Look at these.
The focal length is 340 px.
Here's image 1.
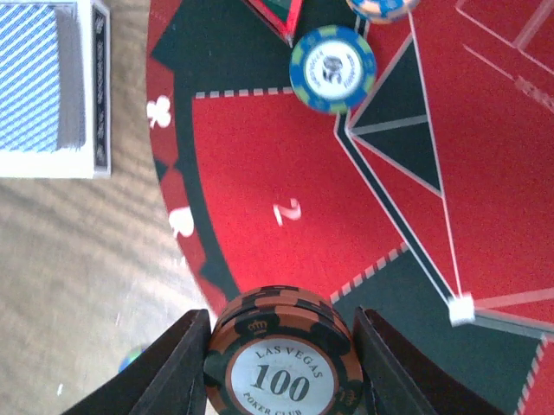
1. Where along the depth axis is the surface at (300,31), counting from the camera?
approximately 6.7 inches
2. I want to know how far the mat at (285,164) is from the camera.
approximately 7.0 inches
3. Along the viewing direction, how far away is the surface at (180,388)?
approximately 2.7 inches
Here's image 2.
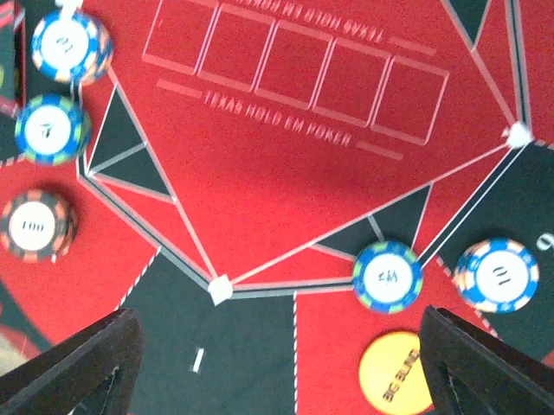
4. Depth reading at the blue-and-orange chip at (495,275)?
approximately 7.4 inches
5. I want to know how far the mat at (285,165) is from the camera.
approximately 8.1 inches
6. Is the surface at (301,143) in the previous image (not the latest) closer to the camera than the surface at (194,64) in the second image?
yep
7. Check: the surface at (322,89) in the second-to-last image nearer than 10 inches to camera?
yep
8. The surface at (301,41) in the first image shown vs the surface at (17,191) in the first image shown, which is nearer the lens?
the surface at (301,41) in the first image shown
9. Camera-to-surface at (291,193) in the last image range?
approximately 8.1 inches
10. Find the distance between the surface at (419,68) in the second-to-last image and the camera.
approximately 6.7 inches
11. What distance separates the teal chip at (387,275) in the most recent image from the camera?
approximately 7.6 inches
